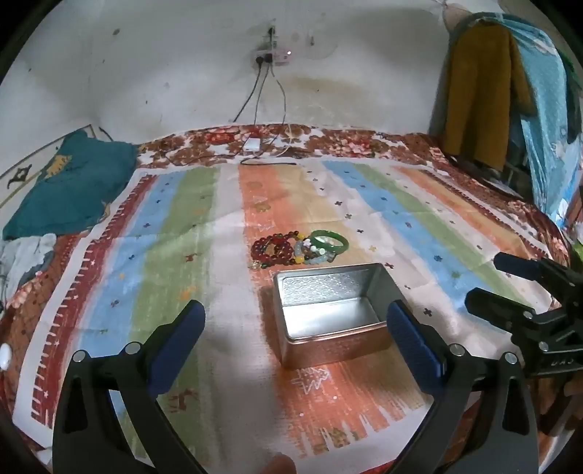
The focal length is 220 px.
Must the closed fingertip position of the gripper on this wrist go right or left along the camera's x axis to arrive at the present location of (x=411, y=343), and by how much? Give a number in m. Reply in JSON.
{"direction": "right", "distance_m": 0.049}

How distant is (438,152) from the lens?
3.387ft

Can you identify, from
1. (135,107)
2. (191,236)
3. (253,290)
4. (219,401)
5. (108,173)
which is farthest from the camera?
(135,107)

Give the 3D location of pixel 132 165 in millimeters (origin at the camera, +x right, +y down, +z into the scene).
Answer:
(-674, -311, 709)

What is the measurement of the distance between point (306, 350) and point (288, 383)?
0.05 meters

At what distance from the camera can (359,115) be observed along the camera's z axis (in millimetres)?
1092

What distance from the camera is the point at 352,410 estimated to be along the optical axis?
166mm

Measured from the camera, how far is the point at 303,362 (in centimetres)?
20.7

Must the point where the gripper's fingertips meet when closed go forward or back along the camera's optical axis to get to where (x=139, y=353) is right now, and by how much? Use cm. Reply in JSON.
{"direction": "back", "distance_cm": 7.3}

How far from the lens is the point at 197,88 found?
0.82m

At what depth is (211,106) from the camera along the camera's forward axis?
0.90 m

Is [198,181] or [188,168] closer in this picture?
[198,181]

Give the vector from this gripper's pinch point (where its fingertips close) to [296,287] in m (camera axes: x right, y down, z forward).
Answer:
(0.002, 0.023, 0.142)

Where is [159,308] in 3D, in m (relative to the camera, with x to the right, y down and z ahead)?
(-0.191, 0.095, 0.262)

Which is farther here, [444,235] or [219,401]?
[444,235]

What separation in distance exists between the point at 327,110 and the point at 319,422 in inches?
49.21

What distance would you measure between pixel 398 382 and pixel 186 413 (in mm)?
220

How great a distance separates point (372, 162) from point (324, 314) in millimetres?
795

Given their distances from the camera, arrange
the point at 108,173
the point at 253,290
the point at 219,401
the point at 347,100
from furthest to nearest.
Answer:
the point at 347,100 > the point at 108,173 > the point at 253,290 > the point at 219,401

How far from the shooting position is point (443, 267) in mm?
348

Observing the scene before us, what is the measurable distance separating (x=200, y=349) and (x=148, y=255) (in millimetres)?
234

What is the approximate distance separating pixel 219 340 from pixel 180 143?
3.295 feet

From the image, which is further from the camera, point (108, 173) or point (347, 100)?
point (347, 100)

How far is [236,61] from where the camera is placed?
792 millimetres

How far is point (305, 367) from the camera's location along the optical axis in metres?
0.21

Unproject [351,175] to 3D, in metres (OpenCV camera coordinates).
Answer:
(0.189, -0.219, 0.719)

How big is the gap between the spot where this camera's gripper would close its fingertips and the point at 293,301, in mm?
162
